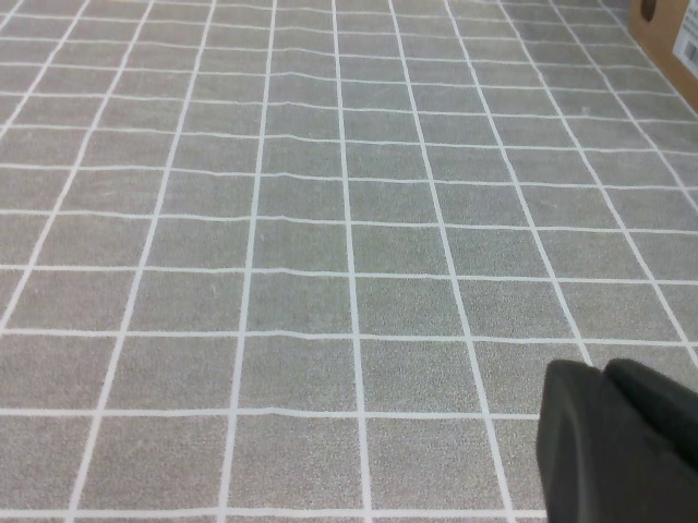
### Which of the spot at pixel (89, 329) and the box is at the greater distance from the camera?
the box

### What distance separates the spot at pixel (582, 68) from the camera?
~57.9 cm

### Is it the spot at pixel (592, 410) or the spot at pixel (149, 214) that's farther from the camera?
the spot at pixel (149, 214)

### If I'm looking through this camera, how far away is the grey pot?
not in the image

